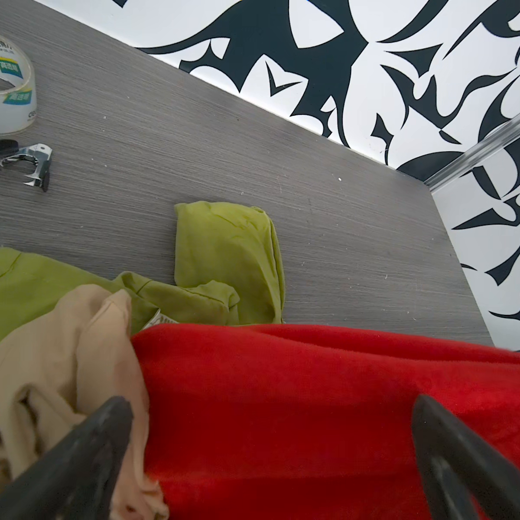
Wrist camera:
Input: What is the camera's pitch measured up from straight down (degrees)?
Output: 40
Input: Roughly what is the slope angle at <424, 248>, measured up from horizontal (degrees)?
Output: 0
